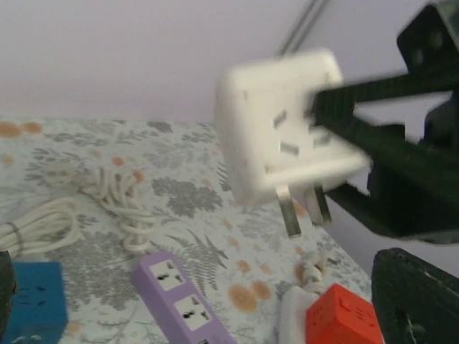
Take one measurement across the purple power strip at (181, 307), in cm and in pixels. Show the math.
Physical span ≈ 5.8 cm
Edges: (158, 324), (202, 294)
Span in the image = sqrt((202 - 158)^2 + (324 - 294)^2) = 53 px
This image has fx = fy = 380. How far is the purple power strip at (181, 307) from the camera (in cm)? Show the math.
Depth = focal length * physical span / span in the image = 380 * 5.8 / 53 = 41.6 cm
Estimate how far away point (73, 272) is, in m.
0.422
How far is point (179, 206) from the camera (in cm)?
59.5
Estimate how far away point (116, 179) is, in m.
0.521
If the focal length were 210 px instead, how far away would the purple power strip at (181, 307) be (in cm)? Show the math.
Depth = focal length * physical span / span in the image = 210 * 5.8 / 53 = 23.0 cm
